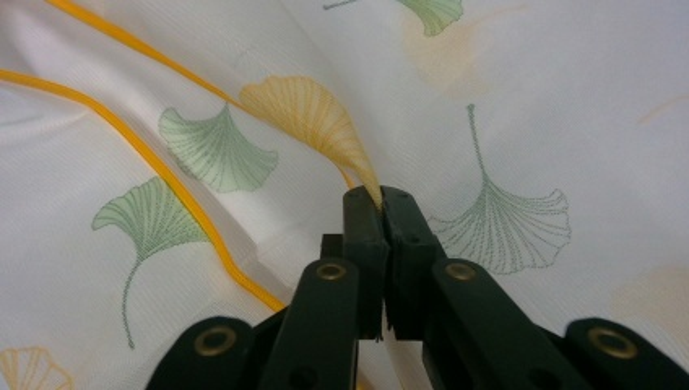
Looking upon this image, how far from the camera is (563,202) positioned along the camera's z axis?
13.8 centimetres

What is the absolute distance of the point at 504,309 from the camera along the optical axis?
62 millimetres

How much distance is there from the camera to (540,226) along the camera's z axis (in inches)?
5.42

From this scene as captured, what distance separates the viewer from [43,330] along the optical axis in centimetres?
13.5

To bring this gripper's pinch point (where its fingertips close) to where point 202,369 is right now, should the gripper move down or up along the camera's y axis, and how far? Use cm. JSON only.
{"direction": "down", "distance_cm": 2.0}

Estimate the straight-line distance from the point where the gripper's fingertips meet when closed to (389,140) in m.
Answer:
0.05

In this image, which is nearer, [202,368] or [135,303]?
[202,368]

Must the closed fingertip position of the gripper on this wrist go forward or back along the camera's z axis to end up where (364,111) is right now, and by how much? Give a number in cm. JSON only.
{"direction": "forward", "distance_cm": 4.6}

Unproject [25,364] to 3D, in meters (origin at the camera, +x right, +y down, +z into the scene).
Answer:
(-0.120, 0.064, 0.133)

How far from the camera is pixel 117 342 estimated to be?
0.440ft

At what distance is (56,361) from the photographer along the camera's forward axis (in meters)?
0.13

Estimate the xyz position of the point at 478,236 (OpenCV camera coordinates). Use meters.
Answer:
(0.053, 0.017, 0.140)

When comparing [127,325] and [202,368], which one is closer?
[202,368]

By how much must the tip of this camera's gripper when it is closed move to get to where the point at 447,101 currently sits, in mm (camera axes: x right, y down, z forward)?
(36, -47, 39)

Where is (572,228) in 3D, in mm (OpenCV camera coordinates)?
(89, 13, 137)

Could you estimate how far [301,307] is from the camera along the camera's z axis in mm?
63

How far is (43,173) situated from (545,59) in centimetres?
21.4

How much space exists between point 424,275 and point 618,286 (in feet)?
0.34

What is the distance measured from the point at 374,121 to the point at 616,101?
101 mm

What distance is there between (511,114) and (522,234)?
50mm

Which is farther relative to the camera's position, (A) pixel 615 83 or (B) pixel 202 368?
(A) pixel 615 83

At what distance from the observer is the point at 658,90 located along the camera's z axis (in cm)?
14.6

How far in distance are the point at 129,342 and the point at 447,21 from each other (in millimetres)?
187

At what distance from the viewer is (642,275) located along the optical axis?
0.13m

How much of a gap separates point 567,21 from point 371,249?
0.15m
